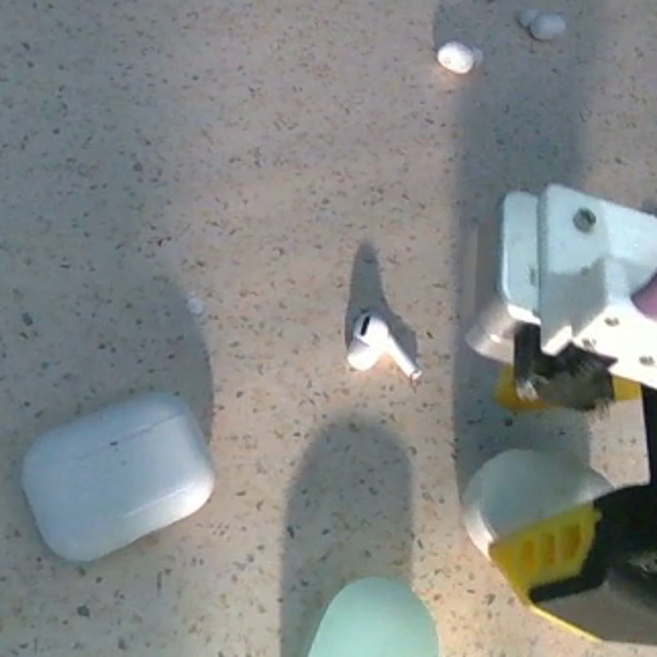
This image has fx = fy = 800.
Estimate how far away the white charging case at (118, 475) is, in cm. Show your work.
Actual size ≈ 5.8 cm
Edges: (33, 510), (206, 441)
Size in the image = √((206 − 33)² + (510 − 441)²) = 186 px
Distance = focal length × actual size / size in the image = 800 × 5.8 / 186 = 24.9 cm
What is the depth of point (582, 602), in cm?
22.2
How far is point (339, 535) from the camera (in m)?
0.286
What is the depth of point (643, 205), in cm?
42.4
